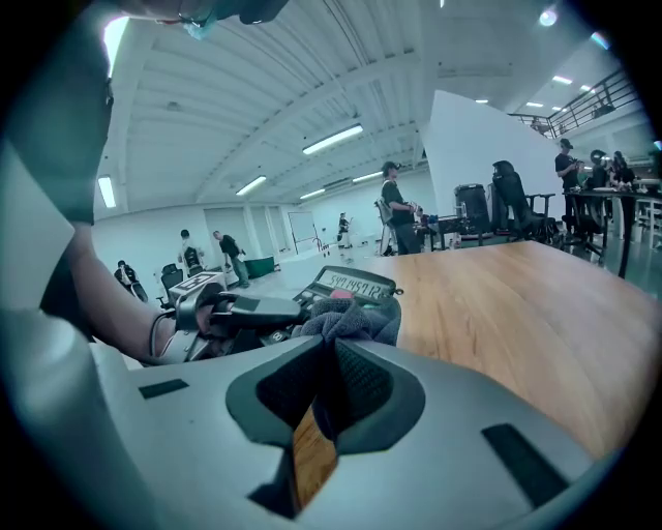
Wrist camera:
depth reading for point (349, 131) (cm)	219
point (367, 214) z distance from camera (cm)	511
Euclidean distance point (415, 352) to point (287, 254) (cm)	587
